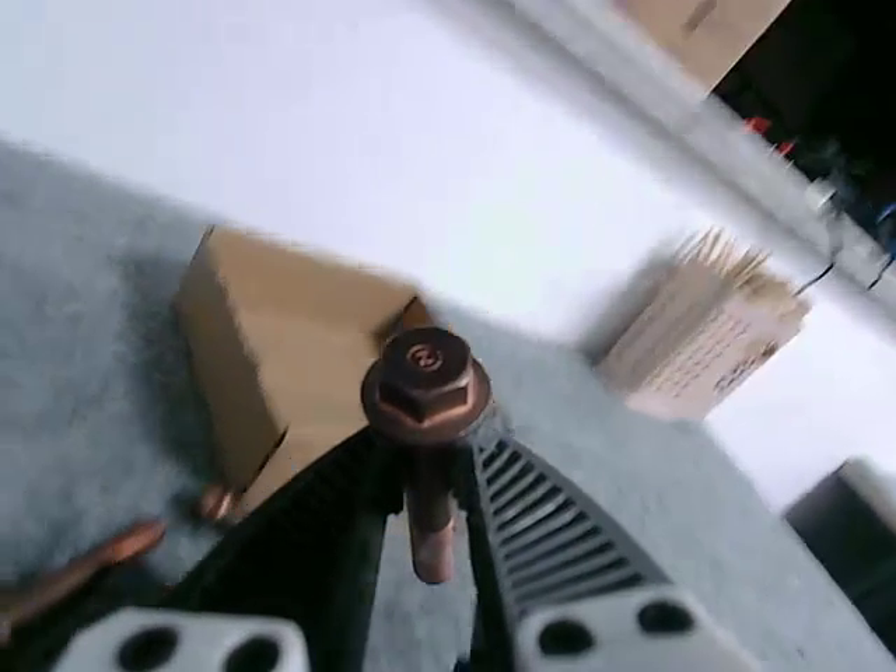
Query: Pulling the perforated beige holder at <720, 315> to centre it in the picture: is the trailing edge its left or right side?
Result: right
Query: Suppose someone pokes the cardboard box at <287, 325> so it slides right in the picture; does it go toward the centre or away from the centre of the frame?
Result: toward the centre
